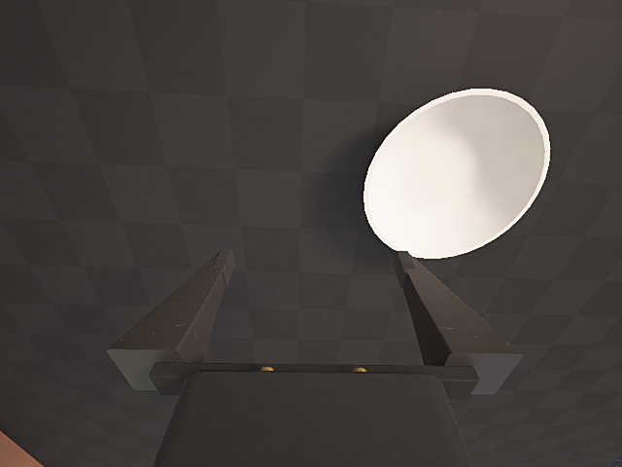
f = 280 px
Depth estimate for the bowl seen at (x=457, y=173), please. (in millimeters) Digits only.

211

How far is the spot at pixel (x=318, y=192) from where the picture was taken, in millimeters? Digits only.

222

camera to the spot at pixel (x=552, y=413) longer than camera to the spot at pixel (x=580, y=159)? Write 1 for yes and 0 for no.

1

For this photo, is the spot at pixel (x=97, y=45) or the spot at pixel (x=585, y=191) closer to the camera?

spot at pixel (x=97, y=45)

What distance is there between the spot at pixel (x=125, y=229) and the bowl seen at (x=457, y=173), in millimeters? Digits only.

272

